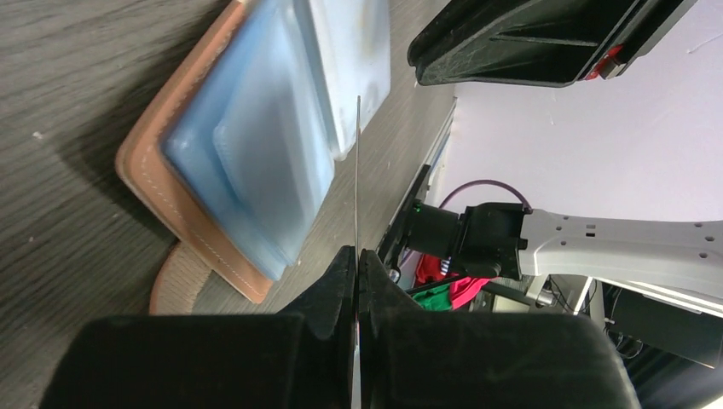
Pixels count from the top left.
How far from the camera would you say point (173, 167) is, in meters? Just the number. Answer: 0.086
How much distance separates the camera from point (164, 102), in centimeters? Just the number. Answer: 8.3
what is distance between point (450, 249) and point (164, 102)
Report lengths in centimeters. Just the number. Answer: 39.9
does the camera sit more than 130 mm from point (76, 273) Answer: no
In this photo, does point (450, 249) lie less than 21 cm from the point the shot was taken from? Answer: no
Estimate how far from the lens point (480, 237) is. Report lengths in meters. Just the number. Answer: 0.422
